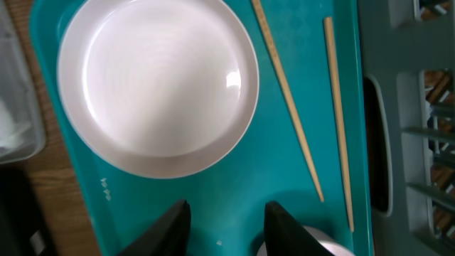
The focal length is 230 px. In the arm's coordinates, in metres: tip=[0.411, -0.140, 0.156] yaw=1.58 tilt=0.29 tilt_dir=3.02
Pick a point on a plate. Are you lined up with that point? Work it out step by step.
Plate: pixel (158, 72)
Spot straight below the gripper: (222, 137)
Offset right in the picture: about -0.063 m
Offset up in the picture: about 0.067 m
Picture right, in the arm's axes = (cos(yaw), sin(yaw)) = (cos(1.58), sin(1.58)) = (-0.009, 1.000)
Picture up, in the arm's axes = (-sin(yaw), cos(yaw)) = (-1.000, -0.009)
Move = offset right * picture right + offset up * picture up = -0.063 * (-0.009, 1.000) + 0.067 * (-1.000, -0.009) = (-0.066, -0.064) m
Goal = tip + move = (0.411, -0.140) + (-0.066, -0.064) = (0.345, -0.204) m
Length of the move = sqrt((-0.066)^2 + (-0.064)^2) = 0.092 m
Lined up (within 0.02 m)? 0.092 >= 0.02, so no
